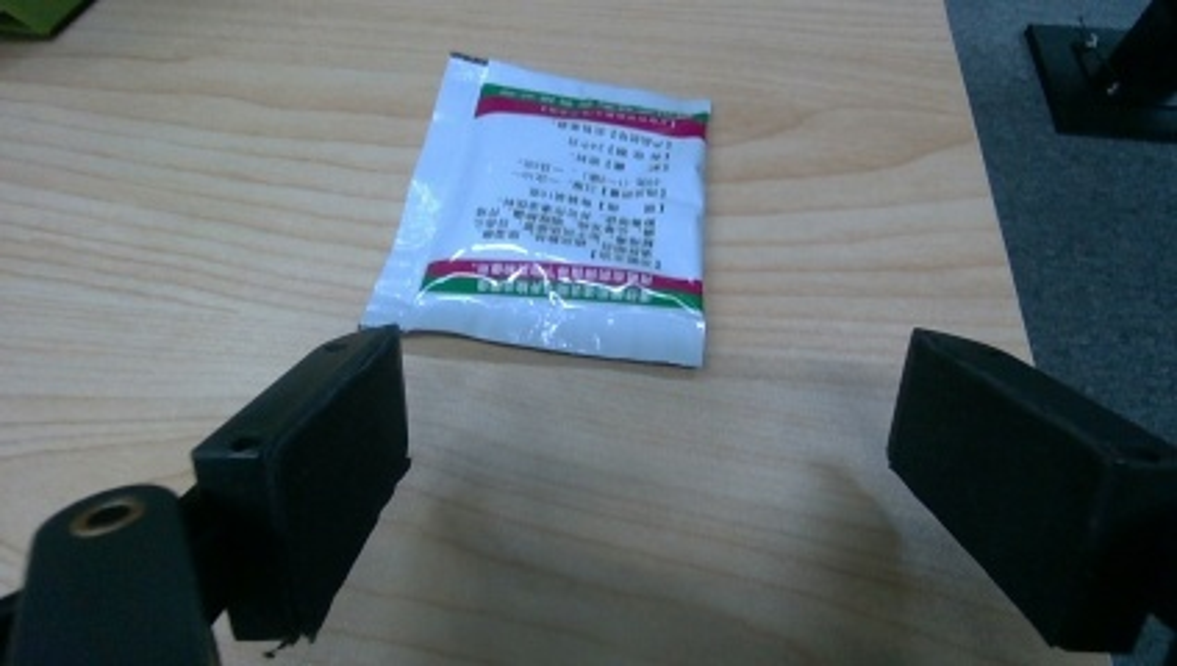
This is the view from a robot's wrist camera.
Input: Determine the physical width of the single white sachet.
A) 7.0 centimeters
B) 11.9 centimeters
Output: A
Input: Checking: how far is the single white sachet from my camera right now?
A) 13.5 centimeters
B) 29.2 centimeters
Output: A
